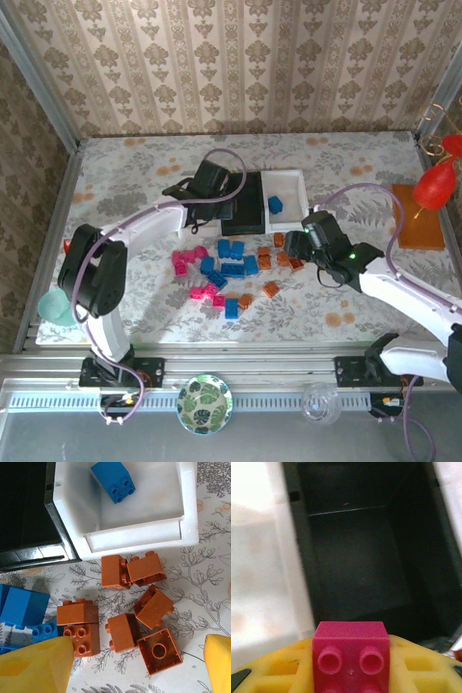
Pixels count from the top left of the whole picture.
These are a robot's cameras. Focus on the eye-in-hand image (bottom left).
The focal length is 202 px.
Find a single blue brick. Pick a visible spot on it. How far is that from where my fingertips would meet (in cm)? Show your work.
Where the fingertips would meet: at (138, 645), depth ≈ 9.3 cm
Single blue brick: at (113, 478), depth ≈ 22.0 cm
Forward = object depth − fingertip depth = 22.0 − 9.3 = 12.7 cm
Right of the fingertips ≈ -2.6 cm
Down from the fingertips ≈ -13.6 cm
Total distance = √(forward² + right² + down²) = √(12.7² + (-2.6)² + (-13.6)²) = 18.8 cm
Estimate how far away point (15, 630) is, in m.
0.250
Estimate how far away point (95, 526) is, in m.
0.232
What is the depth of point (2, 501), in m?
0.250
